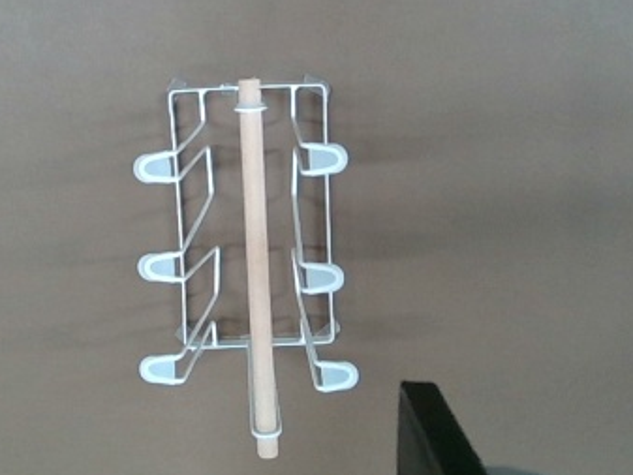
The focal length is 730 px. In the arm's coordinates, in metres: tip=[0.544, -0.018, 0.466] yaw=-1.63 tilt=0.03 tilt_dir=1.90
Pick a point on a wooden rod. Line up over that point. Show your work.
Wooden rod: at (250, 109)
Going straight down, the gripper lands at: (232, 169)
Error right in the image: about 0.017 m
Error up in the image: about 0.059 m
Image right, in the arm's axes = (cos(yaw), sin(yaw)) = (cos(-1.63), sin(-1.63)) = (-0.059, -0.998)
Image up, in the arm's axes = (-sin(yaw), cos(yaw)) = (0.998, -0.059)
Move = error right * image right + error up * image up = 0.017 * (-0.059, -0.998) + 0.059 * (0.998, -0.059) = (0.058, -0.020) m
New position = tip + move = (0.544, -0.018) + (0.058, -0.020) = (0.602, -0.038) m
Distance to move = sqrt(0.058^2 + (-0.020)^2) = 0.061 m
Already lined up (within 0.02 m)? 0.061 >= 0.02, so no
